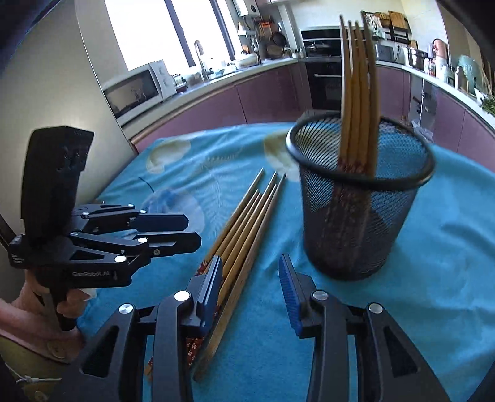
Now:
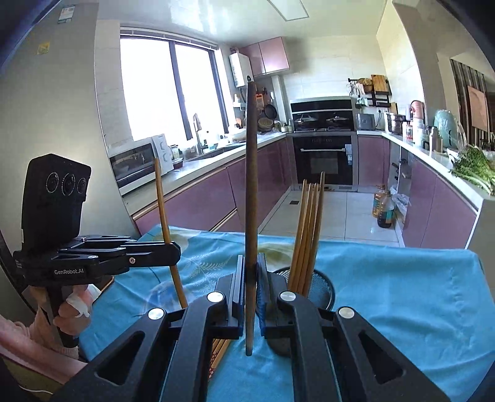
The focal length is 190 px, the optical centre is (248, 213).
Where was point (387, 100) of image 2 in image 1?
[406, 37]
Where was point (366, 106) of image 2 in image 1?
[383, 39]
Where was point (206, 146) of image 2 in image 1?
[211, 72]
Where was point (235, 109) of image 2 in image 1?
[240, 37]
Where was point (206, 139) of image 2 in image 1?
[211, 67]
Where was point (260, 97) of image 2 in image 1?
[266, 25]
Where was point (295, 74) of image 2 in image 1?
[304, 4]
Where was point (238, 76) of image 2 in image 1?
[241, 6]
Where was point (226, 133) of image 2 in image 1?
[233, 60]
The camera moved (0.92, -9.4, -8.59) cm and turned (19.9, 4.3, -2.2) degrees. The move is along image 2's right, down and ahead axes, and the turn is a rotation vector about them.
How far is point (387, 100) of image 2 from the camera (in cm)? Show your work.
In image 1: (406, 37)
Lens distortion: too large to triangulate
Depth ≈ 174.0 cm
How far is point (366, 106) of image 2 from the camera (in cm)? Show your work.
In image 1: (383, 39)
Lens distortion: too large to triangulate
Depth ≈ 194.0 cm
